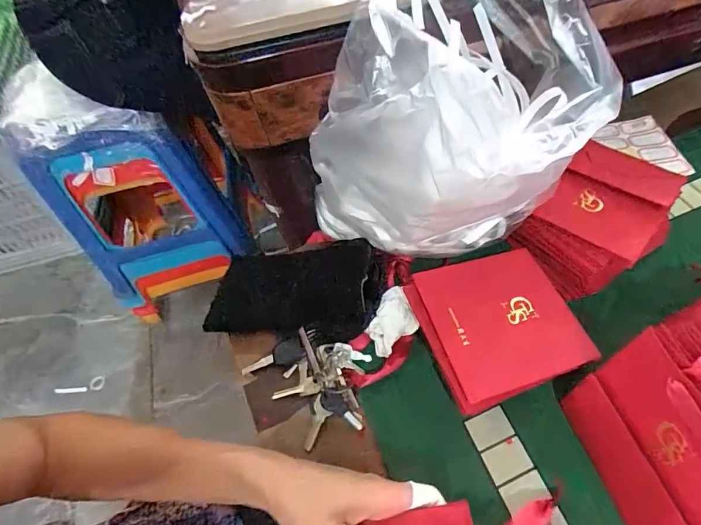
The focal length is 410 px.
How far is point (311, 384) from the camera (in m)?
0.43
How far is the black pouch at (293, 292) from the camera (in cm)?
48.4
